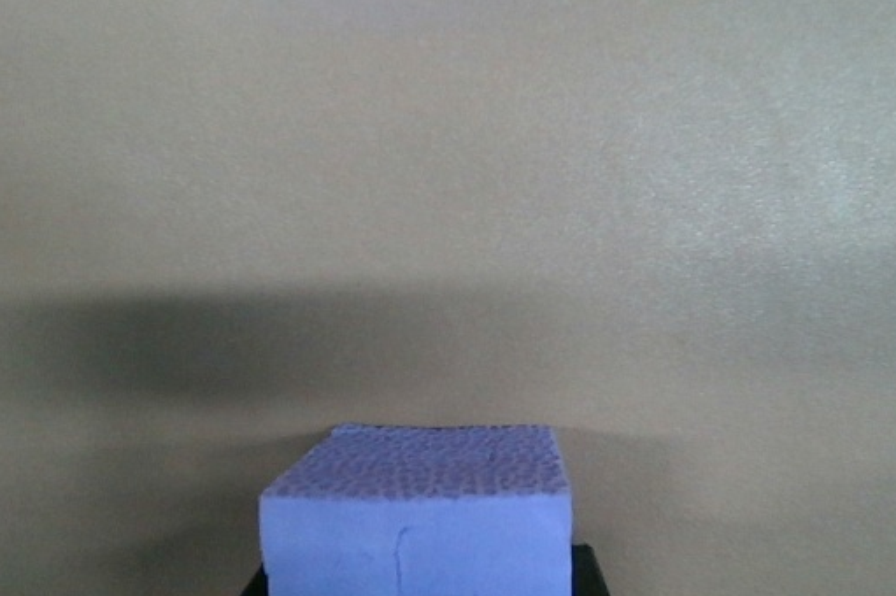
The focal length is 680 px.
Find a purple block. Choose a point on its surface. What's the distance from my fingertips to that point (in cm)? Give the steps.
Where the fingertips would meet: pixel (432, 572), depth: about 16.4 cm
Purple block: pixel (416, 542), depth: about 12.8 cm
Forward = object depth - fingertip depth = 12.8 - 16.4 = -3.6 cm
Right of the fingertips: about -0.1 cm
Down from the fingertips: about -1.9 cm
Straight-line distance = sqrt(forward^2 + right^2 + down^2) = sqrt((-3.6)^2 + (-0.1)^2 + (-1.9)^2) = 4.1 cm
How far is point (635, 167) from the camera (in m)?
0.174
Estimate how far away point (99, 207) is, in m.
0.184
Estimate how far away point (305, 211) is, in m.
0.180
